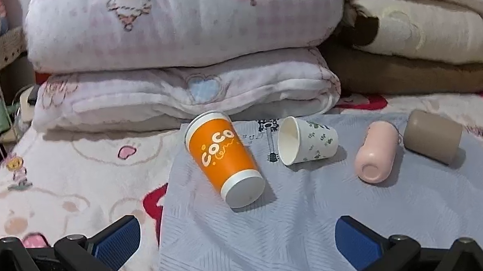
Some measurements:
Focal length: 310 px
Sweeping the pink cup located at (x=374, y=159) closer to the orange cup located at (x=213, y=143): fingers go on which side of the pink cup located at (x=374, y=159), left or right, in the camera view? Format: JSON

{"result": "right"}

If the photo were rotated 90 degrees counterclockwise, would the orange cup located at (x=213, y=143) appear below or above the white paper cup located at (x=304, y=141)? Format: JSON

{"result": "below"}

